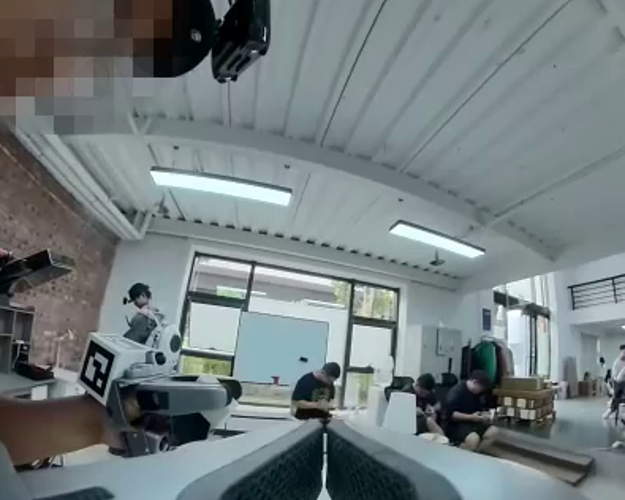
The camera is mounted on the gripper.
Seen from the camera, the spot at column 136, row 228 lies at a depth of 307 cm.
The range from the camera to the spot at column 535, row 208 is 203 cm.
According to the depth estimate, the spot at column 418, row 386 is 220 cm from the camera.
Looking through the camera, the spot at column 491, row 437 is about 182 cm away.
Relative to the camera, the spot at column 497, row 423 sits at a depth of 270 cm.
